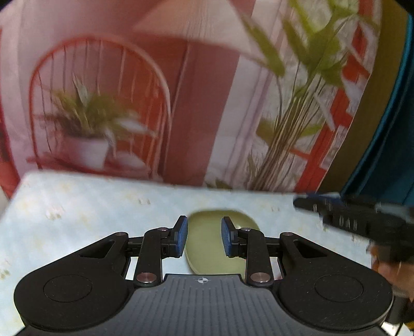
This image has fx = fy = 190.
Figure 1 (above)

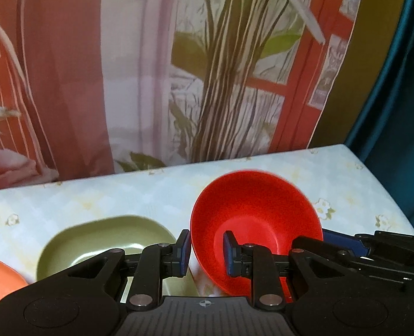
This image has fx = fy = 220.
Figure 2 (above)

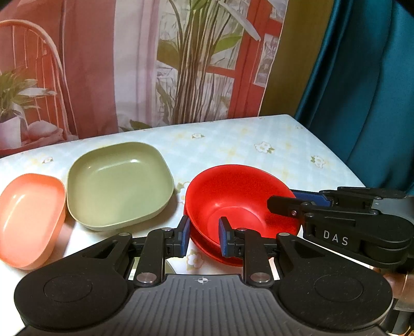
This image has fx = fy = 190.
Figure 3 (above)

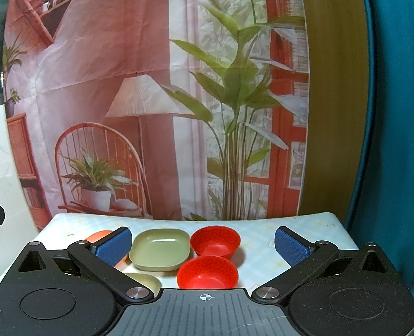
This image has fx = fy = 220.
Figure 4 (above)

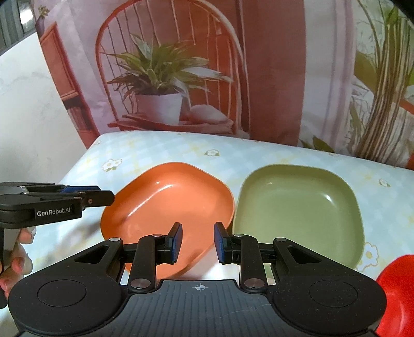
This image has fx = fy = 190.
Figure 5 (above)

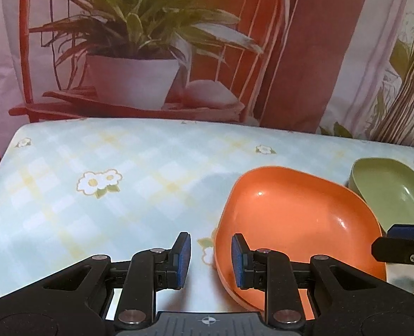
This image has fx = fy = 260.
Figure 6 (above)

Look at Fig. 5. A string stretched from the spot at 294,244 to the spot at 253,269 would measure 3.0 cm.
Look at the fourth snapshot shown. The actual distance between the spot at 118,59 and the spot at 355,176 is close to 89.0 cm.
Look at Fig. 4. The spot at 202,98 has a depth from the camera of 60.0 cm.
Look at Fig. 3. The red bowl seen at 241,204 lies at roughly 22.1 cm from the camera.
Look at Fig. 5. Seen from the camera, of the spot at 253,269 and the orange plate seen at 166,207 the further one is the orange plate seen at 166,207.
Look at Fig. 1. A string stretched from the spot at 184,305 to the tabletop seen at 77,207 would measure 37.3 cm.
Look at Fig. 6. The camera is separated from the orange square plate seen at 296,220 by 22.1 cm.
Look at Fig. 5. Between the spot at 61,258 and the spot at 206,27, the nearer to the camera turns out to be the spot at 61,258.
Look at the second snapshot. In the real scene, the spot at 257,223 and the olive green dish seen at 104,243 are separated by 15.8 cm, point to point.
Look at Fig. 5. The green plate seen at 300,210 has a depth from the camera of 21.0 cm.
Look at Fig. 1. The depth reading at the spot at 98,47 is 29.7 cm.
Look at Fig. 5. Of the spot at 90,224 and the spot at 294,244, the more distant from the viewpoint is the spot at 90,224.
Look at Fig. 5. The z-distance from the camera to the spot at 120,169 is 33.8 cm.
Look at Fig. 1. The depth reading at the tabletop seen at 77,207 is 32.7 cm.
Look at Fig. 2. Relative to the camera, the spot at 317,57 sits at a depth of 30.5 cm.
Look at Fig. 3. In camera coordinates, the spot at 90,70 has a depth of 31.1 cm.
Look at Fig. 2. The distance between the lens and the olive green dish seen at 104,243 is 19.9 cm.
